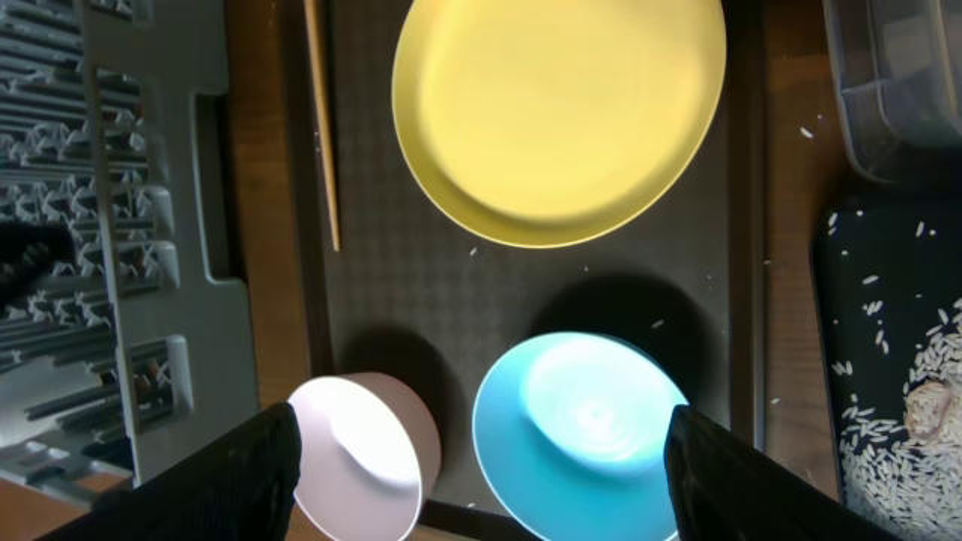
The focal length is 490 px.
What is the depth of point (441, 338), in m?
0.330
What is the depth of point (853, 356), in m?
0.232
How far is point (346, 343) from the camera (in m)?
0.365
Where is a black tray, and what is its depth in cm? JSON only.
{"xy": [423, 307], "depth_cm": 33.3}
